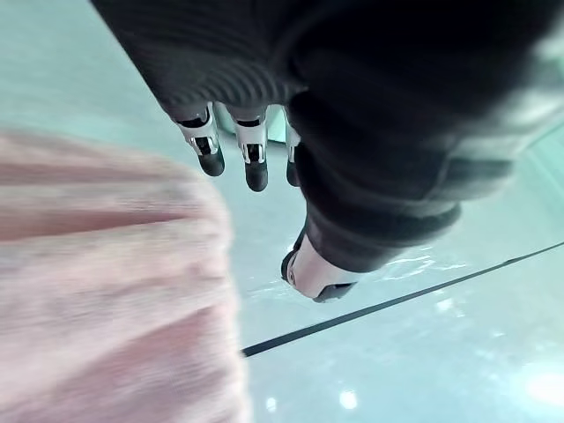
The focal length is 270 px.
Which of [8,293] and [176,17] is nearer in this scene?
[176,17]

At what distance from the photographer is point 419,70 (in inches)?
1.82

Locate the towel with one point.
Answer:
(106, 292)

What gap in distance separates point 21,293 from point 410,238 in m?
0.119

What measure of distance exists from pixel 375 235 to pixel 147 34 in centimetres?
7.4

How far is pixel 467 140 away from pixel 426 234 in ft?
0.082

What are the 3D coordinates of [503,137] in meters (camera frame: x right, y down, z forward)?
(0.041, -0.016, 0.052)

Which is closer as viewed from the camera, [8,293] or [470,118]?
[470,118]

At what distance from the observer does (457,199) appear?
6.0 cm

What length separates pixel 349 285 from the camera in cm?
10.3

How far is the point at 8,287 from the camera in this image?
82 millimetres

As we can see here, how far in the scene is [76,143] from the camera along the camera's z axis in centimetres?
12.1

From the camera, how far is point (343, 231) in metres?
0.071

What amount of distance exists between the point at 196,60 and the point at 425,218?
0.234ft

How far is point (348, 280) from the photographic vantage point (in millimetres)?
93

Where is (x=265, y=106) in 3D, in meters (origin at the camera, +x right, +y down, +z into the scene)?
(-0.008, -0.036, 0.085)

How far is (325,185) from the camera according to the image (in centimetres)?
6.7
